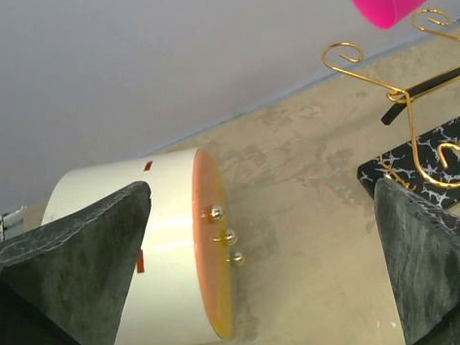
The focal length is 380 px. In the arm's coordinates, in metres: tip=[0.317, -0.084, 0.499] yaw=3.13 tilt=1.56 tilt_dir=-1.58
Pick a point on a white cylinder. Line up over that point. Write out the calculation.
White cylinder: at (178, 301)
Going straight down, the gripper lands: below the image
Gap right in the image ≈ -0.109 m
Gap up in the image ≈ 0.038 m
Image right, in the arm's axes = (cos(yaw), sin(yaw)) = (cos(3.13), sin(3.13)) = (-1.000, 0.012)
Image up, in the arm's axes = (-sin(yaw), cos(yaw)) = (-0.012, -1.000)
Move = gap right · image right + gap up · image up = -0.109 · (-1.000, 0.012) + 0.038 · (-0.012, -1.000) = (0.109, -0.039) m
Target = tip + move = (0.317, -0.084) + (0.109, -0.039) = (0.426, -0.123) m
Distance to move = √(0.109² + (-0.039)²) = 0.116 m
Lined up to begin with (within 0.02 m)? 0.116 ≥ 0.02, so no
